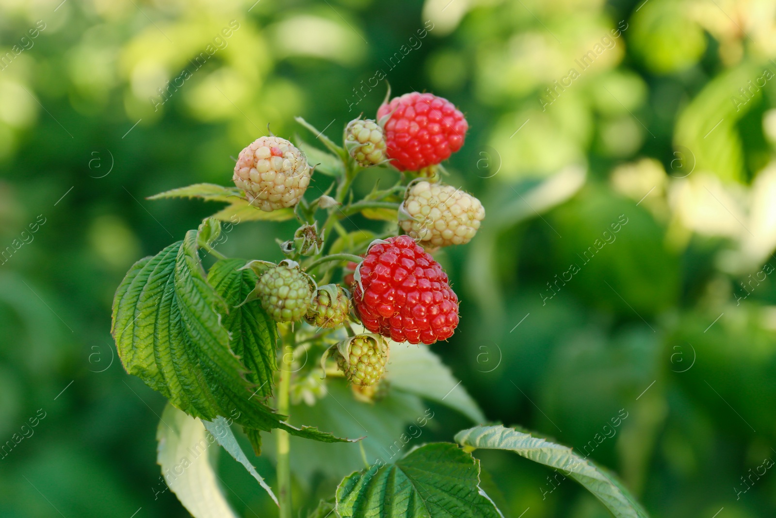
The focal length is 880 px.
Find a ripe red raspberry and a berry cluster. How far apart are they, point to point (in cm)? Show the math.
Ripe red raspberry: pixel (405, 293), depth ≈ 15.9 cm
Berry cluster: pixel (387, 262), depth ≈ 16.1 cm
Difference in the image plane ≈ 0.6 cm
Depth difference = 16.1 − 15.9 = 0.2 cm
Distance = √(difference in the image plane² + depth difference²) = √(0.6² + 0.2²) = 0.6 cm
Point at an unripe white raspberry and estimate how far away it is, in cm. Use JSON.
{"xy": [441, 214], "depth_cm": 16.8}
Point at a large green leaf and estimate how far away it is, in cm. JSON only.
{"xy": [186, 340], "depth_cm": 14.9}
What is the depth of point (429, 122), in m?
0.178
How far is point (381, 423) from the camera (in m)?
0.211
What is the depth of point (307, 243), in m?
0.162
